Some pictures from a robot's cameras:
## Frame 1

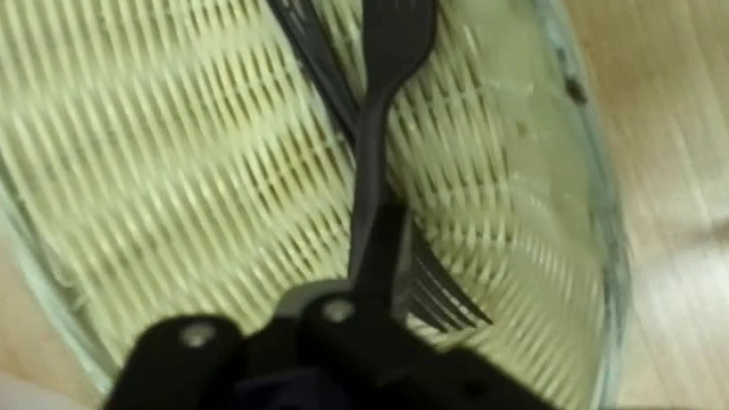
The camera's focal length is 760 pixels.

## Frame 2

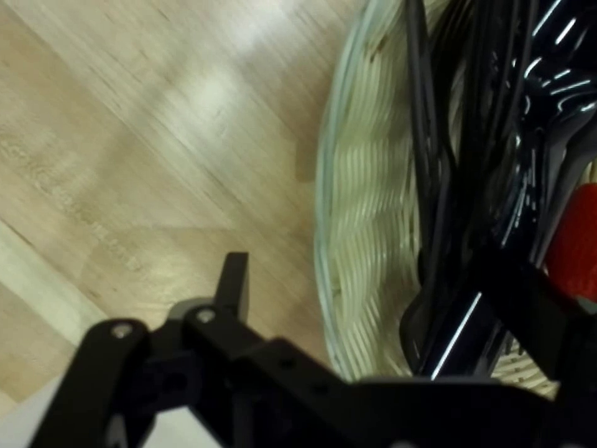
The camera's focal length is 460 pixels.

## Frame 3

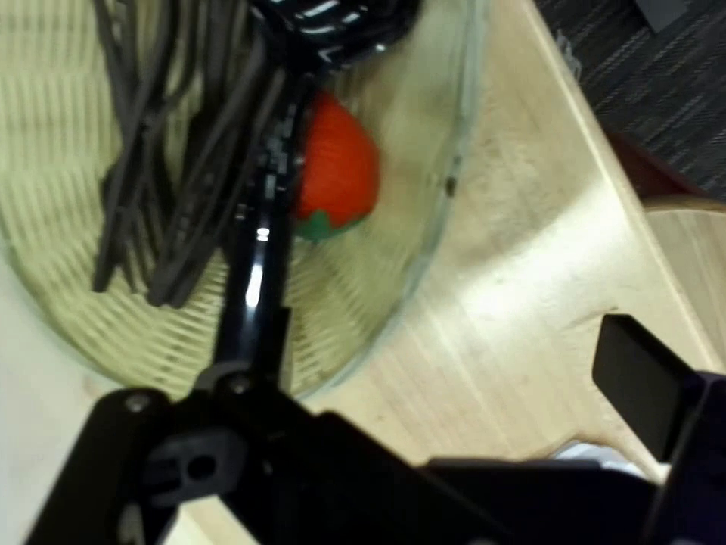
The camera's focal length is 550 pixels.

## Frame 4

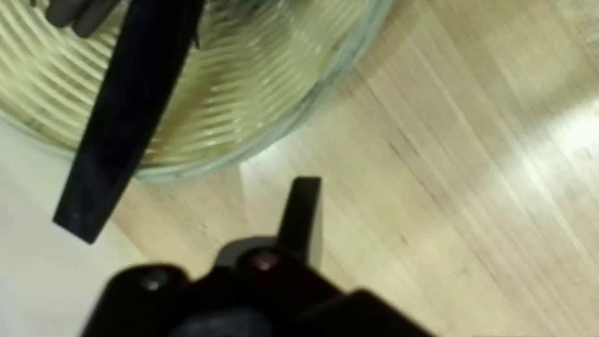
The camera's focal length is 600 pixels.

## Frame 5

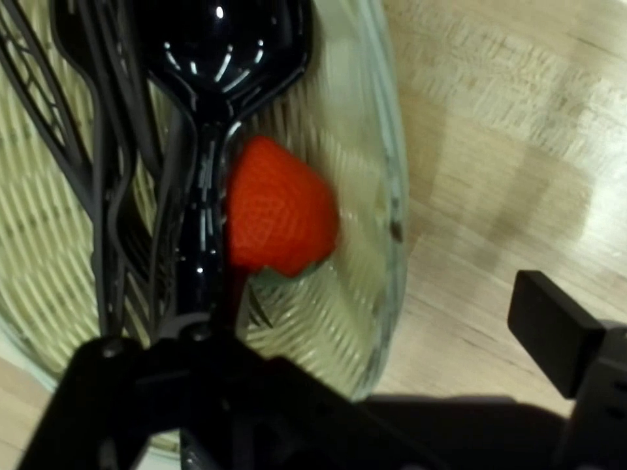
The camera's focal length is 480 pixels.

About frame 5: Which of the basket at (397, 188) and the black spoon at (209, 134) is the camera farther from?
That's the black spoon.
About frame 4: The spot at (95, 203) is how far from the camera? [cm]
Somewhere near 21.5 cm.
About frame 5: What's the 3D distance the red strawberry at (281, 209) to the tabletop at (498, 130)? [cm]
Just about 7.9 cm.
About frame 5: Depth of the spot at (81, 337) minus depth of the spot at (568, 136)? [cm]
The spot at (81, 337) is 3.8 cm farther back.
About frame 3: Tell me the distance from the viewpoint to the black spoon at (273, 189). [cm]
The black spoon at (273, 189) sits about 18.0 cm away.
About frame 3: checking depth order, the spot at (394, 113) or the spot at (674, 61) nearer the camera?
The spot at (394, 113) is closest.
